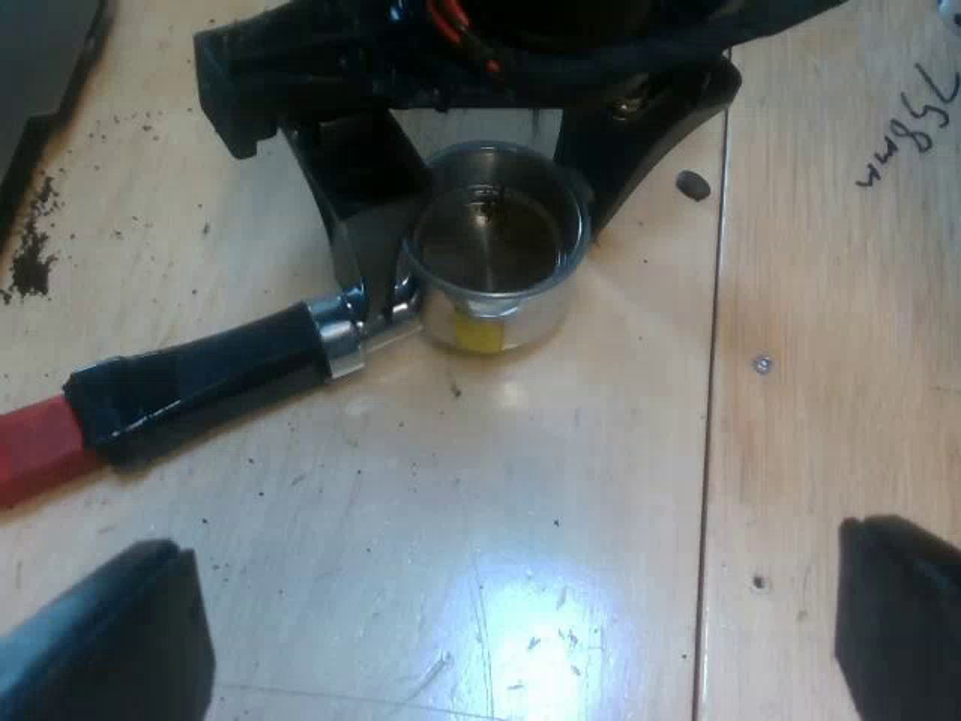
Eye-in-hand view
How far should the dark handle at (144,404) move left/right, up/down and forward/back, in the camera's frame, to reach where the small screw at (762,364) is? Report lengths in m. Positive means right and down and forward. (0.187, -0.012, 0.040)
Is the width of the dark handle small enough for fingers that open to 0.012 meters? Return a boolean. false
